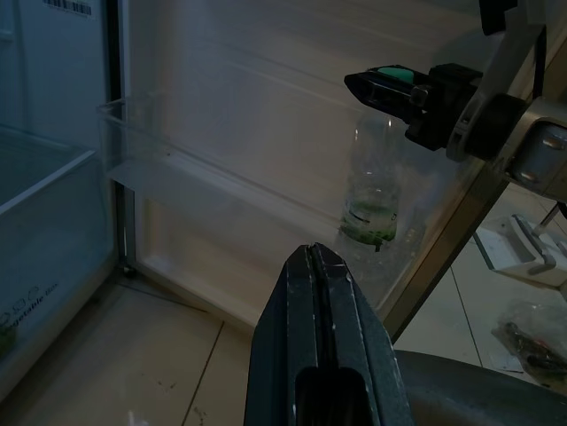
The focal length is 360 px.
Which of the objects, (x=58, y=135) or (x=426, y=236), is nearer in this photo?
(x=426, y=236)

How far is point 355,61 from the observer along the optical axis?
386mm

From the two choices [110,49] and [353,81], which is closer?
[353,81]

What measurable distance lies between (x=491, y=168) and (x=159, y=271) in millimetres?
630

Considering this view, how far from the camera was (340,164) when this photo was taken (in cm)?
43.7

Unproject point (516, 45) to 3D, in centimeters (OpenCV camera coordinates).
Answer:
(14.6, -10.6, 22.2)

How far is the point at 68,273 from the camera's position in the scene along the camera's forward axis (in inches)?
23.60

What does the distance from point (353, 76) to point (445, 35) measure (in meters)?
0.12

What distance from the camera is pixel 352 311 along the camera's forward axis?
7.5cm

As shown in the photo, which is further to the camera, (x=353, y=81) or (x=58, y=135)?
(x=58, y=135)

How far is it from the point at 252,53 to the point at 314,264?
0.40 metres

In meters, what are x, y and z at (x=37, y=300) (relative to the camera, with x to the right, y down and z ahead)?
(-0.386, 0.135, 0.546)

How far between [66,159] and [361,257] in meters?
0.49

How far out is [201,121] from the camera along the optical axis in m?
0.50

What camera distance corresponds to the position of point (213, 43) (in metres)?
0.44

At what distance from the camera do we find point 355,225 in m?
0.39

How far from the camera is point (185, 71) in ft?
1.55

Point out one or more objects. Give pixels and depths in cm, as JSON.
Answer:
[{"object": "bottle", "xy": [372, 190], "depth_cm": 39.8}]
